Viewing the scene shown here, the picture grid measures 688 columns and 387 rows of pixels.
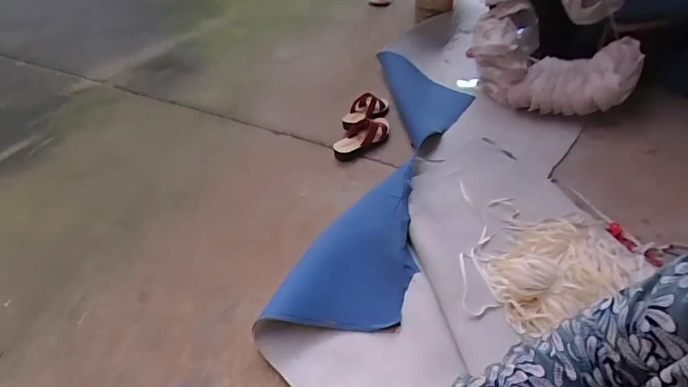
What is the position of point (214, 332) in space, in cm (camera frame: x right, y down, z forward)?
(-27.7, 29.8, 93.4)

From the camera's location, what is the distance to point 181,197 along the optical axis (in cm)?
118.1

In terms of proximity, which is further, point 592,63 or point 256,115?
point 256,115

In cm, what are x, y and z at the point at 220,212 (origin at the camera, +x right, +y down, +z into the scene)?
(-32.5, 4.9, 115.1)

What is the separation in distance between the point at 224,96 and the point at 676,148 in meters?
1.591

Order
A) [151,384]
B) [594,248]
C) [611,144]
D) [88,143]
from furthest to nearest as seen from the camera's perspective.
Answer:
[88,143], [611,144], [594,248], [151,384]

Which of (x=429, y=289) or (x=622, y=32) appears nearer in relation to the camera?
(x=429, y=289)

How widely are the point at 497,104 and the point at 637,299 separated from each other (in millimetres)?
1291

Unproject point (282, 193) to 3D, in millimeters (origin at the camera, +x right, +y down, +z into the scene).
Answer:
(-173, 1, 1232)

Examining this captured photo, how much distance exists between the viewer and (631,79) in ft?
4.492

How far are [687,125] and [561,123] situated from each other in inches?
15.34

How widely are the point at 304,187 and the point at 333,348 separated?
20.28 inches

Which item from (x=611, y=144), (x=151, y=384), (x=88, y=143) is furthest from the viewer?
(x=88, y=143)

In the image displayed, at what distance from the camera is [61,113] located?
5.754ft

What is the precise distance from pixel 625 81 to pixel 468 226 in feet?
2.541

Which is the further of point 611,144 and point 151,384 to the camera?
point 611,144

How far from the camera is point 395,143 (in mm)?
1445

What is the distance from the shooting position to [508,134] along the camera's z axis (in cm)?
141.9

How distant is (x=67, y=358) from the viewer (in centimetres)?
89.4

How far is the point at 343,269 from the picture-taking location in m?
0.926

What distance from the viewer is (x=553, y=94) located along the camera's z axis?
1433mm

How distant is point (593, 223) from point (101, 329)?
117.1cm

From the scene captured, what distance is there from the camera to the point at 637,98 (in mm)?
1400
